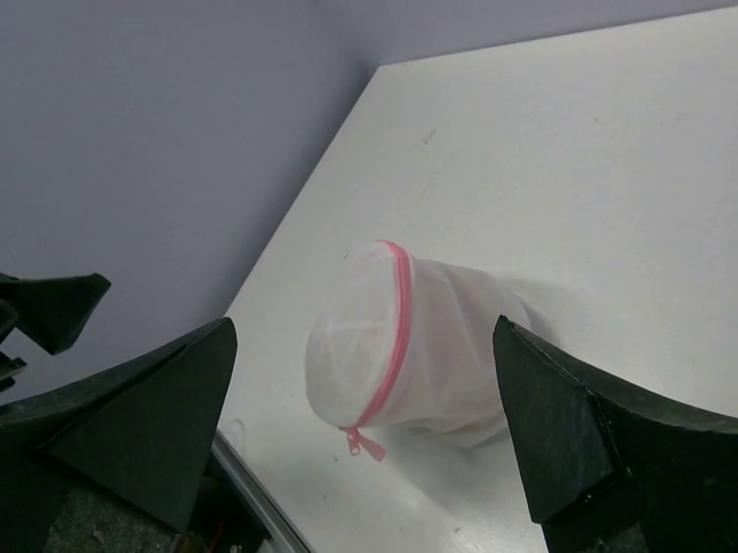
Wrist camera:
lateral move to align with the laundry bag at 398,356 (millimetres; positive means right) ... 19
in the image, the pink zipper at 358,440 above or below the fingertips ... below
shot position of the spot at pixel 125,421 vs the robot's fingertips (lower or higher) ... lower
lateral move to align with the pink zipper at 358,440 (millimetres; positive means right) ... -17
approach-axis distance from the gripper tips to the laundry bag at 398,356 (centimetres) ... 8
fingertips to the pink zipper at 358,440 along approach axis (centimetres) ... 9
